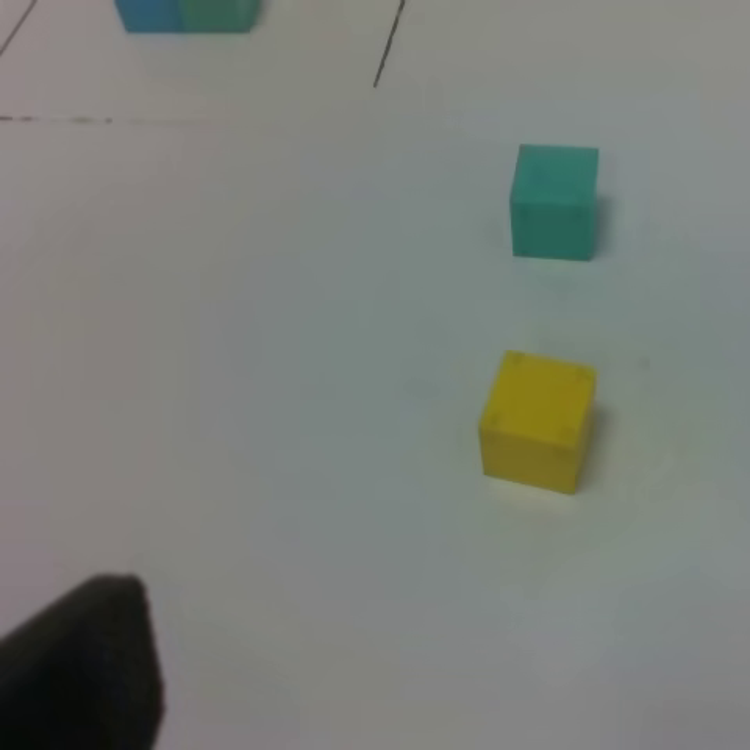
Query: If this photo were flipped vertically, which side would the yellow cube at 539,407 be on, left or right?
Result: Right
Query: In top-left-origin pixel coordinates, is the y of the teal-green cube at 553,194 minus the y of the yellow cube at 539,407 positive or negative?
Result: Negative
